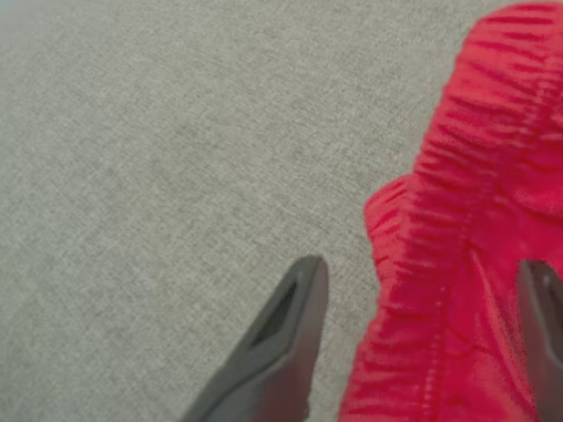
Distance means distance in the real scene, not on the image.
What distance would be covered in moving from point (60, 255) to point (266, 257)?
0.303ft

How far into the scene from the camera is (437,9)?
199mm

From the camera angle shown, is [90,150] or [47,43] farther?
[47,43]

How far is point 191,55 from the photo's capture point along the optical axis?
0.851 ft

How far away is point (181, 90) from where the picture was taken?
0.807ft

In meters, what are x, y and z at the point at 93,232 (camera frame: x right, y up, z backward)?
(-0.067, -0.008, -0.219)

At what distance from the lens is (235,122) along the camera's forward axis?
214 mm

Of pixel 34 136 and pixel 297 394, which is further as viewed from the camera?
pixel 34 136

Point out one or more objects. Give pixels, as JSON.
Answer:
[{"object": "gathered elastic hem", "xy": [458, 165]}]

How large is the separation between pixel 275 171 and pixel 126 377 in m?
0.08

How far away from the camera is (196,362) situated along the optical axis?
0.16m

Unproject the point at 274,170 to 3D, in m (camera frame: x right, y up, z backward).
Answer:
(-0.002, 0.013, -0.188)

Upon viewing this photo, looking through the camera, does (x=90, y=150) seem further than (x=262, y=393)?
Yes

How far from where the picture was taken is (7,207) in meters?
0.26

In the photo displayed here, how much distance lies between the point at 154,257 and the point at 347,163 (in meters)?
0.07

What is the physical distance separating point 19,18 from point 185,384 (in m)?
0.34

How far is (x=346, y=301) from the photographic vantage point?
14.4 centimetres

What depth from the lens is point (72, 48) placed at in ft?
1.07
